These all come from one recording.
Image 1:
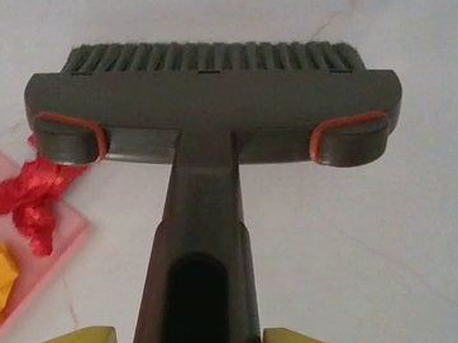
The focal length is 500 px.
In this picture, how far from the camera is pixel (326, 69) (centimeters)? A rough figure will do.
21 cm

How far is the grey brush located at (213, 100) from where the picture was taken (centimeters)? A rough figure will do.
18 cm

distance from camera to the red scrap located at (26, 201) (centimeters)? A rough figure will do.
25 cm

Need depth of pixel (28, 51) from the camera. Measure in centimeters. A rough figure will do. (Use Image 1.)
26 cm

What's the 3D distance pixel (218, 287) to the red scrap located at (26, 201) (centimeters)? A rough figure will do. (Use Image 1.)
18 cm

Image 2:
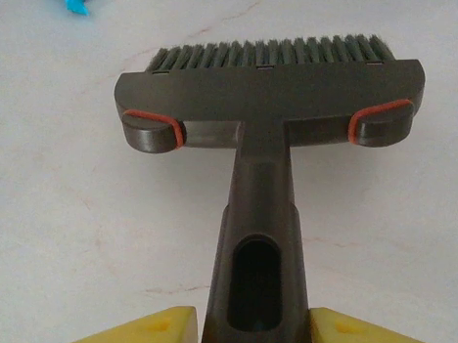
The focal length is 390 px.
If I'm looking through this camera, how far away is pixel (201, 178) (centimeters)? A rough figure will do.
22 cm

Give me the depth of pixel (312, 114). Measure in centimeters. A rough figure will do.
15 cm

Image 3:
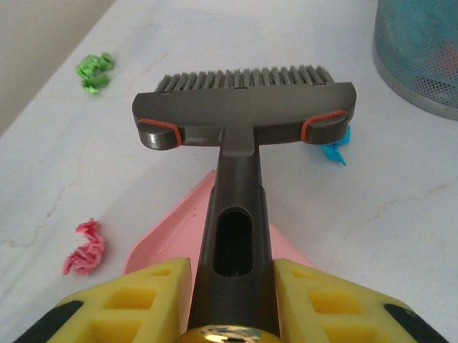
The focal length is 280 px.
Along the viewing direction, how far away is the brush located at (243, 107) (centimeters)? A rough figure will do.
16 cm

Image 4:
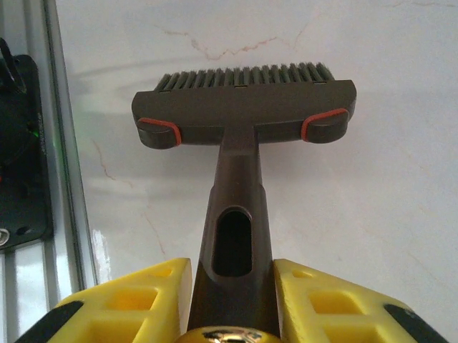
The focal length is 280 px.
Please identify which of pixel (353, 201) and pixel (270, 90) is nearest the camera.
Pixel (270, 90)

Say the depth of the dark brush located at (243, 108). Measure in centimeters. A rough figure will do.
16 cm

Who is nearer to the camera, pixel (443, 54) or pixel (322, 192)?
Pixel (322, 192)

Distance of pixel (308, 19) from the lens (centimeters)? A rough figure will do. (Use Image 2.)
27 cm

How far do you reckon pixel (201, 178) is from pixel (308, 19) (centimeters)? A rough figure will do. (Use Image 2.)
14 cm

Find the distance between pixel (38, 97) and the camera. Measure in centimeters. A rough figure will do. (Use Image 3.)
48 cm

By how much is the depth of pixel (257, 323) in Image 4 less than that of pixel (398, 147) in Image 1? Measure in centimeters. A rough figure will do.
20 cm

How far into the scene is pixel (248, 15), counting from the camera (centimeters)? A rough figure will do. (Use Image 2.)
28 cm

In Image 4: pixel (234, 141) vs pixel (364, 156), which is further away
Pixel (364, 156)

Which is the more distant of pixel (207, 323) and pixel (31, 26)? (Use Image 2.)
Pixel (31, 26)

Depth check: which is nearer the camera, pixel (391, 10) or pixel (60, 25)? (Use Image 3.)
Pixel (391, 10)

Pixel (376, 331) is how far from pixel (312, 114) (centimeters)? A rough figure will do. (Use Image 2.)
9 cm

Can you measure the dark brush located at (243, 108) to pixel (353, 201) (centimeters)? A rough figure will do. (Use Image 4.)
15 cm

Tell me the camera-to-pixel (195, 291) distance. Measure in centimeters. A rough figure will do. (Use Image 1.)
10 cm

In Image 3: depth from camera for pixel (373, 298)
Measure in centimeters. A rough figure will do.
7 cm

